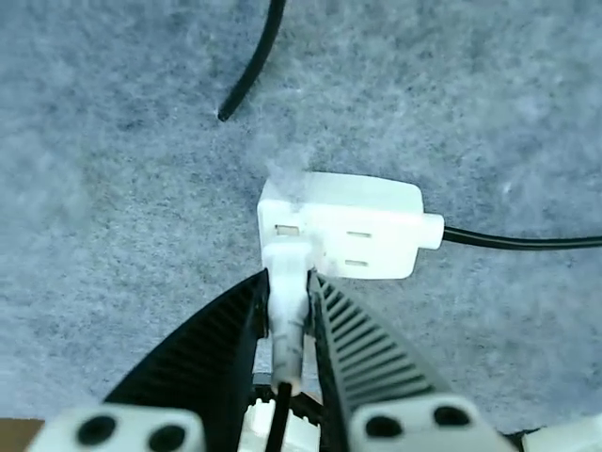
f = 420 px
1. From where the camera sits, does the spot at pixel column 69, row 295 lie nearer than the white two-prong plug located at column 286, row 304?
nope
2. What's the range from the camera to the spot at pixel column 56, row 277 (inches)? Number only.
8.0
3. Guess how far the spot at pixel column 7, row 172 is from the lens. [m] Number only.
0.159
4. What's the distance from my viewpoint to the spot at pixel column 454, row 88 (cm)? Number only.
12.4
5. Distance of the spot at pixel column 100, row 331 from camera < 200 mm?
nope
